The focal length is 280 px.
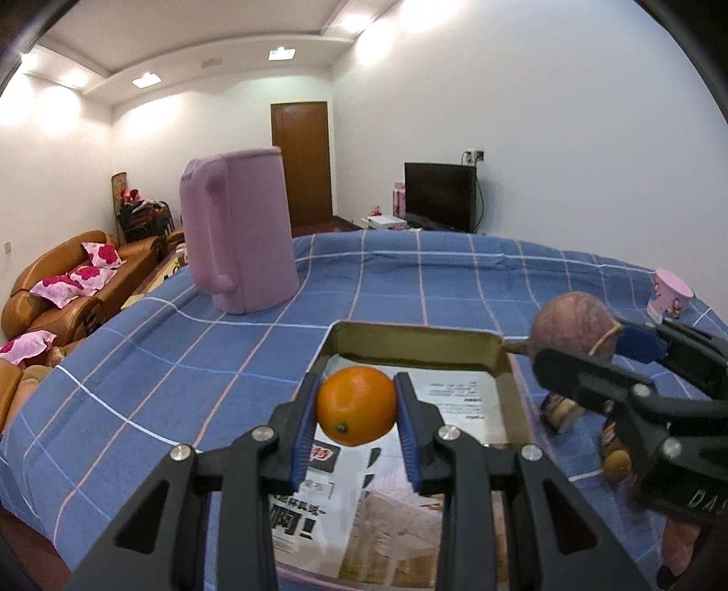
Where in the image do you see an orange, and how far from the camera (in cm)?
(356, 406), 9.4 cm

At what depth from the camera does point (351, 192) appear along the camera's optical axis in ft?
11.866

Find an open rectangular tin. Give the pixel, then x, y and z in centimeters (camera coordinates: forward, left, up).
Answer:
(417, 347), at (24.3, -5.4, -3.3)

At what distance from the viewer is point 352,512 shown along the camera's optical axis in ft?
0.445

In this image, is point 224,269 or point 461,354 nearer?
point 461,354

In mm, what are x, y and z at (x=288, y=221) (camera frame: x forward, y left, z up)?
(378, 97, 128)

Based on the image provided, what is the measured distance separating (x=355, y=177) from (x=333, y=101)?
5.035 ft

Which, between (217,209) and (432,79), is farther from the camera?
(432,79)

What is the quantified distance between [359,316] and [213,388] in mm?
188

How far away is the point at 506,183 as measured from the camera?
1317mm

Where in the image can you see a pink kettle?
[239,232]

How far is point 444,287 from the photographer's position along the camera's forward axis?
1.282ft

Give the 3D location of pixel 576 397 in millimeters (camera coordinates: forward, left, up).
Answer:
(75, -82, -32)

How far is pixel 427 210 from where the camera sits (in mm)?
1895

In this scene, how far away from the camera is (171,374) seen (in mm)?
241

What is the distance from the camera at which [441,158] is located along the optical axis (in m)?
1.793

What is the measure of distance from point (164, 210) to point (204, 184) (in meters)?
3.949

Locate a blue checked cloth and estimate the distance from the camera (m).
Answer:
[182, 364], 0.256 m

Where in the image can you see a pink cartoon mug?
(671,293)

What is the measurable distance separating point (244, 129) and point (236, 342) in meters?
4.260

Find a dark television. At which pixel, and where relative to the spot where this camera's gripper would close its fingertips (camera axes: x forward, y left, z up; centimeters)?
[439,196], offset (158.8, -56.8, 81.6)

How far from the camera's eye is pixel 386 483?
154 millimetres
